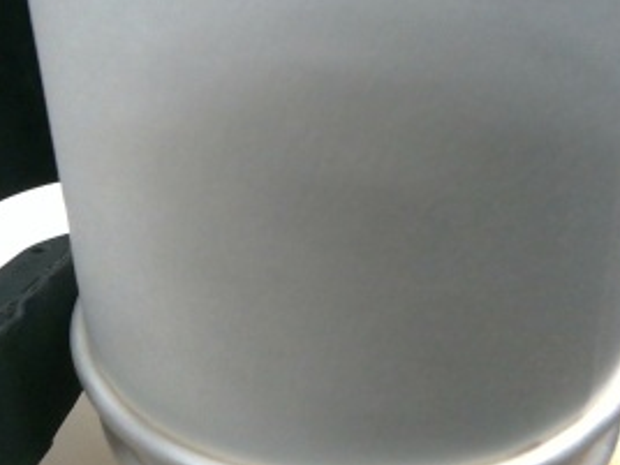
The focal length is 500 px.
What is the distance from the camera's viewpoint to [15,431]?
2.59 inches

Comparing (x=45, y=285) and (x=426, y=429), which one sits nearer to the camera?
(x=426, y=429)

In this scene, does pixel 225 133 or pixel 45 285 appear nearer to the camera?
pixel 225 133

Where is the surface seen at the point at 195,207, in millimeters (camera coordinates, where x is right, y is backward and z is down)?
(-10, -44, -2)

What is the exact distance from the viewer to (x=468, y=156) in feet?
0.140

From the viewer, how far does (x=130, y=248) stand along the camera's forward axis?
49 mm

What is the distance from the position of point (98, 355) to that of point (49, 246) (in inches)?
1.29

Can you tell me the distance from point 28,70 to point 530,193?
1292mm

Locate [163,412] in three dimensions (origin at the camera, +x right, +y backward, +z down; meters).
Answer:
(-0.016, -0.053, 0.019)

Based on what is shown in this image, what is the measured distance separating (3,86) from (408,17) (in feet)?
4.167

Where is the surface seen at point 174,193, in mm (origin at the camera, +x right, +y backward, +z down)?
(-12, -44, -4)

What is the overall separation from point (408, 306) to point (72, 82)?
0.038 m

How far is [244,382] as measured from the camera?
48mm

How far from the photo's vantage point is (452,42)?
0.040 metres

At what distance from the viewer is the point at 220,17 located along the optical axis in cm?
3.9

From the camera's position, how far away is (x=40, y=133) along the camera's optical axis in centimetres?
116.2

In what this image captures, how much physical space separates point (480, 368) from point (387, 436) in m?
0.011

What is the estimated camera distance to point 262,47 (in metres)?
0.040

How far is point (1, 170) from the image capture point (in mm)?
1120
